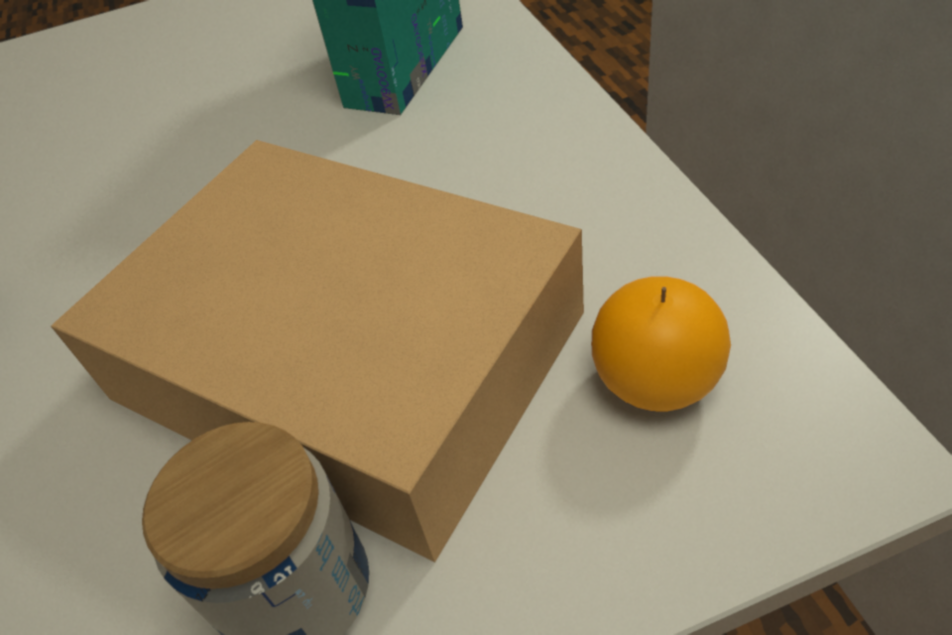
depth from camera for the jar at (256, 535)
Roughly is fine.

0.33 metres

Which object lies further away from the lens, point (867, 609) or the box at (341, 327)?

point (867, 609)

From this vantage point, how far off is point (707, 341)? Roughly is fine.

0.42 metres

Given point (673, 302) and point (936, 165), return the one closer to the camera.

point (673, 302)

I'm wondering how far the box at (341, 327) is from the jar at (256, 535). Roughly is fine.

0.14 metres

Find the depth of point (807, 166). Roughly is fine.

0.98 metres

Point (303, 38) is how far from the camera? Roughly is fine.

0.82 metres

